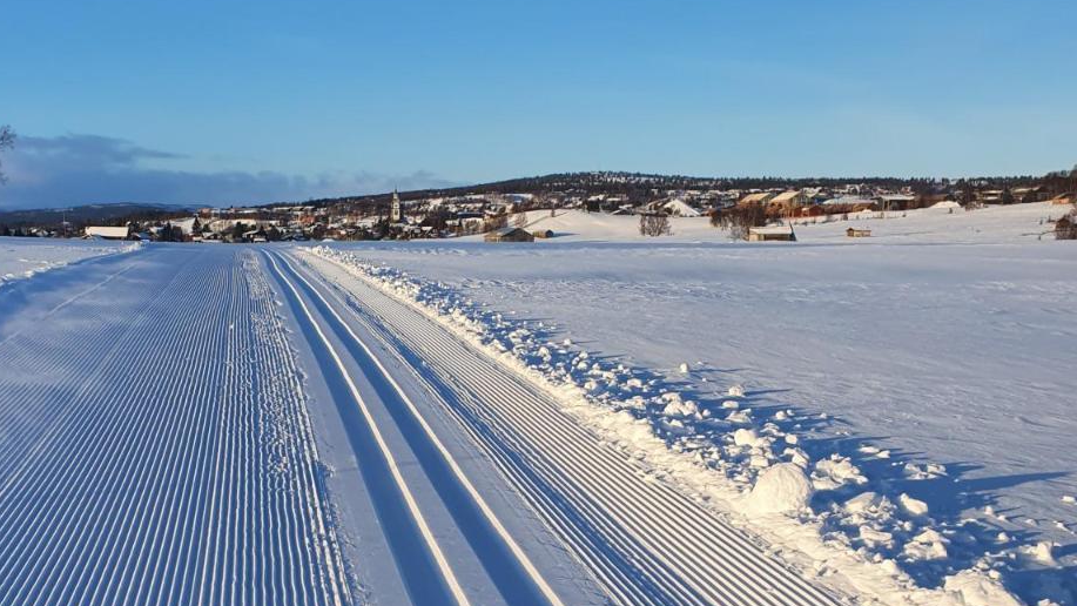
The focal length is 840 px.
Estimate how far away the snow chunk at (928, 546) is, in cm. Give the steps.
Edge pixels: (903, 546), (946, 546)
Physical span ≈ 26.5 cm
Span in pixels = 946 - 903 = 43 px
Depth = focal length × physical span / span in pixels = 840 × 26.5 / 43 = 517.7 cm
